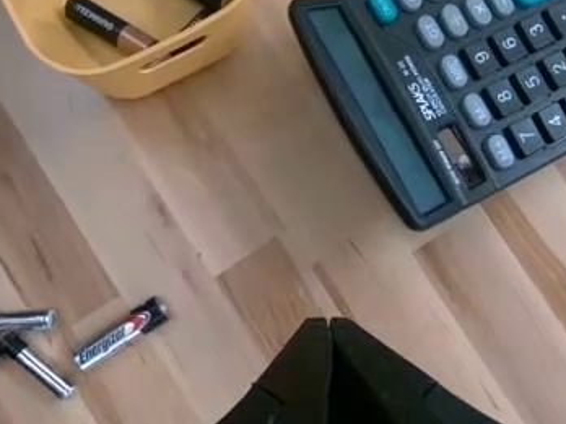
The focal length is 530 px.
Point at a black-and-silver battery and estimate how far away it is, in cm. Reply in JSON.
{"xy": [148, 315], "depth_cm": 25.7}
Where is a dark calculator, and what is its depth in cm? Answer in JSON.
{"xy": [462, 64], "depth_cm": 25.3}
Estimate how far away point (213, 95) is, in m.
0.275
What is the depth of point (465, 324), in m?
0.267
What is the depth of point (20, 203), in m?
0.271
